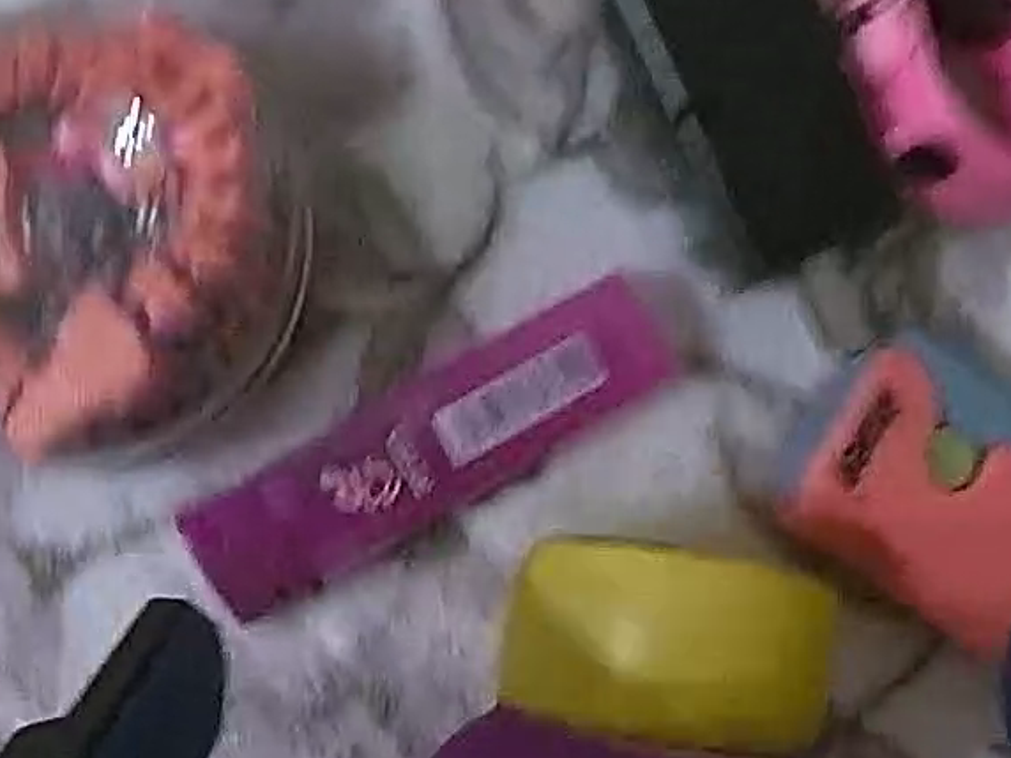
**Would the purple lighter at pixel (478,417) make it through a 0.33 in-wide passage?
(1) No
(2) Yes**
(1) No

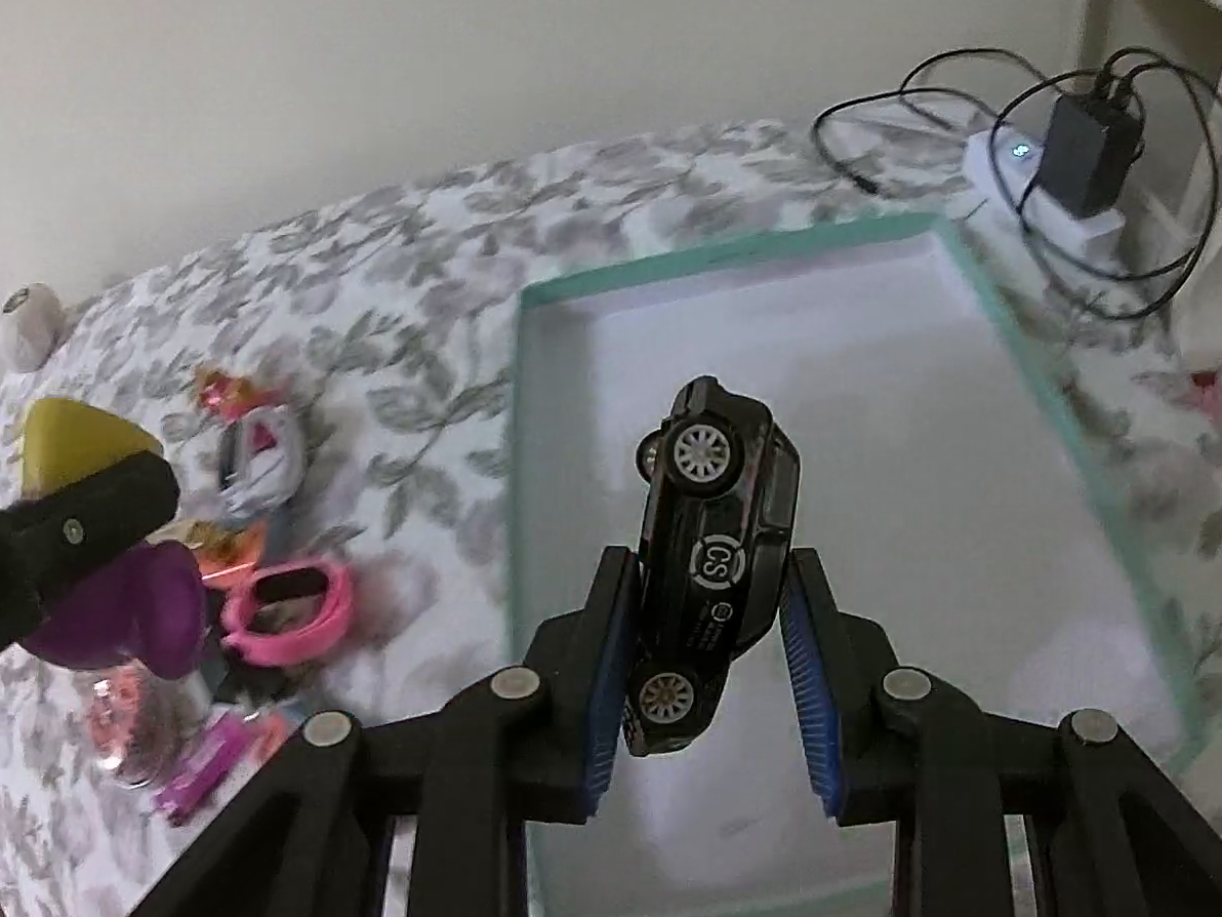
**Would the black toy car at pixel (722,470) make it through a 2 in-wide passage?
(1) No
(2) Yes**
(2) Yes

